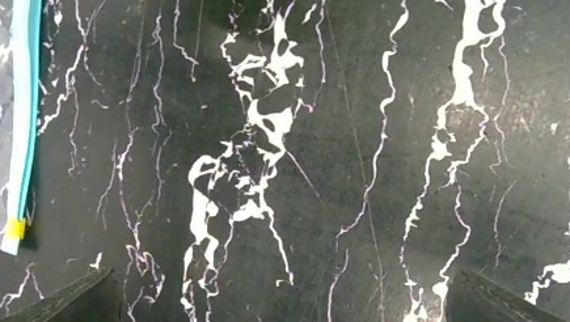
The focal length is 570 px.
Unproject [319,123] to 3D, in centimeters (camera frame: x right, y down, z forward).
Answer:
(1.8, -2.0, 30.8)

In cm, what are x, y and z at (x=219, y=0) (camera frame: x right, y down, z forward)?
(-3.8, -9.2, 33.4)

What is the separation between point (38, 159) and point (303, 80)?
0.20 m

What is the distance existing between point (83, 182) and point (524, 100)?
26.6 cm

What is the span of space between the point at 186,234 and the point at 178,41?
0.12 meters

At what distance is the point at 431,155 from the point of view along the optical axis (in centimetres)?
28.4

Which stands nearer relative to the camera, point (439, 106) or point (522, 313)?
point (522, 313)

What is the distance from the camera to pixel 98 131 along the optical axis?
36.5 centimetres

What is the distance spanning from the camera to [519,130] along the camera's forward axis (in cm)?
26.9

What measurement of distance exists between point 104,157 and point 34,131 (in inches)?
2.42

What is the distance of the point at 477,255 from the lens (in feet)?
0.90

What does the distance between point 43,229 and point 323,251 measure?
19.8 cm

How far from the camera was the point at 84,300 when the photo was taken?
0.396 feet

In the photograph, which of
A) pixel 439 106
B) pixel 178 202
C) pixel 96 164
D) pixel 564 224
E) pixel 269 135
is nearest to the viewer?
pixel 564 224

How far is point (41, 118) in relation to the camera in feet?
1.26

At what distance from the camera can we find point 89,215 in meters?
0.36

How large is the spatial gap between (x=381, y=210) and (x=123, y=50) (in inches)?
7.45

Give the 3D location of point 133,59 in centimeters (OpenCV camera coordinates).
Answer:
(-9.4, -6.2, 35.6)

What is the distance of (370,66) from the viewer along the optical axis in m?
0.30

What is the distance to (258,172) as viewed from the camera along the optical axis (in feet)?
1.05

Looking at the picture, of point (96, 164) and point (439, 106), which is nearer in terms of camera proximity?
point (439, 106)

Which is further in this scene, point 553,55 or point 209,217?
point 209,217

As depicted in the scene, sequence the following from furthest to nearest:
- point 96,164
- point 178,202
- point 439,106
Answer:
point 96,164, point 178,202, point 439,106
